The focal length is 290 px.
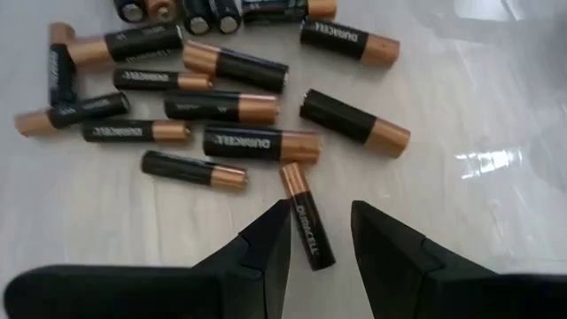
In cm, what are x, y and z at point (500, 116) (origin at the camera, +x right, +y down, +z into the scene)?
(10.7, -2.3, 14.2)

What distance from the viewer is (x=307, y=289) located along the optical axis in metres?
0.11

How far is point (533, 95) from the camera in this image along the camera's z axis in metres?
0.15

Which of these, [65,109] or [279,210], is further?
[65,109]

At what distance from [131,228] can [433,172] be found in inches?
5.25

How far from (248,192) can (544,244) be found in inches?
5.15

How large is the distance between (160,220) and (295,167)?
0.196 ft

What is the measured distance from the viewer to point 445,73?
0.486 feet

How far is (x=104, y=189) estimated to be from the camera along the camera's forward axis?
120 mm

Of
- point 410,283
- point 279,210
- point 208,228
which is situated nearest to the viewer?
point 410,283

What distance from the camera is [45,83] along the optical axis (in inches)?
5.27

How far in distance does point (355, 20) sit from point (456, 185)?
0.10 metres

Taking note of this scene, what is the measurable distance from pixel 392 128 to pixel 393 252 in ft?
0.22

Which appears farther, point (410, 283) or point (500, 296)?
point (410, 283)

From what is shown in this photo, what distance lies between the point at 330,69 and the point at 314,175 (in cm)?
5.6

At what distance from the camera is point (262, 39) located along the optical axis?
14.8 centimetres

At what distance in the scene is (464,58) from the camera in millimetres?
152

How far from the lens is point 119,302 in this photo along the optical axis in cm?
3.7

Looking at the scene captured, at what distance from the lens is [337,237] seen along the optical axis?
12.0 cm

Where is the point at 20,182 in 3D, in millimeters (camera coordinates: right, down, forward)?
(-111, 8, 119)

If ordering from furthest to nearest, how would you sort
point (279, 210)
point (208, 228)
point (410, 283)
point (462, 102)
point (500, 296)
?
point (462, 102) > point (208, 228) > point (279, 210) > point (410, 283) > point (500, 296)

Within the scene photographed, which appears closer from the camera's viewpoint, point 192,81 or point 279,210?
point 279,210

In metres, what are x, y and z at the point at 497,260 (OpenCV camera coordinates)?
(0.090, 0.041, 0.121)
